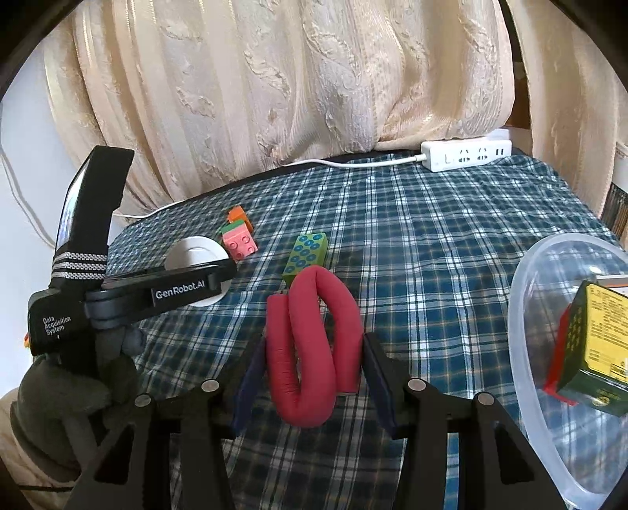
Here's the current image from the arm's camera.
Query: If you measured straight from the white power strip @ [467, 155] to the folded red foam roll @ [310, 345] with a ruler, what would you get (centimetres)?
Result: around 38.8 cm
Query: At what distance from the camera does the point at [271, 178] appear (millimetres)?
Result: around 474 mm
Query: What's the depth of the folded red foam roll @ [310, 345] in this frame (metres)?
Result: around 0.104 m
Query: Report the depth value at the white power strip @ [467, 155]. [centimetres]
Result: around 29.9 cm
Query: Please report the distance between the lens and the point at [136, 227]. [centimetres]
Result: around 59.7 cm
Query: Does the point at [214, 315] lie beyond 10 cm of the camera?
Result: yes
